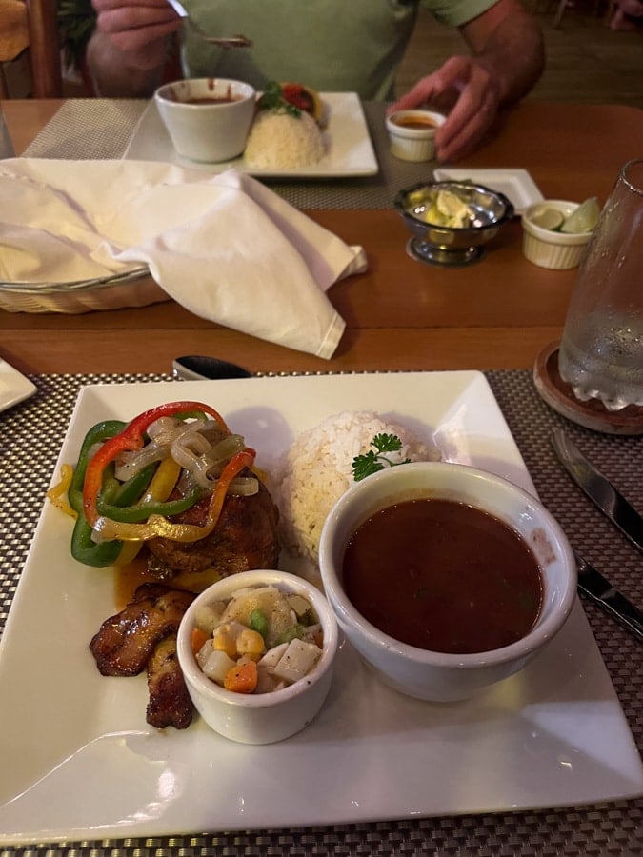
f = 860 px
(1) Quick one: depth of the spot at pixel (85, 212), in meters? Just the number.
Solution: 0.655
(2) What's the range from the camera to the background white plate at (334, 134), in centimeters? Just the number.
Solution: 83.8
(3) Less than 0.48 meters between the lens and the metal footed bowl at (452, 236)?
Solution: No
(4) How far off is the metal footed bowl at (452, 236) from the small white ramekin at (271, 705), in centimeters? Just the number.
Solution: 40.6
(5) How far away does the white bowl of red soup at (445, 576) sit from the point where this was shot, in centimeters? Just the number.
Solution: 42.1
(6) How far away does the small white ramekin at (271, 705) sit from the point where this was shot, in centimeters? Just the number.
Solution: 38.6
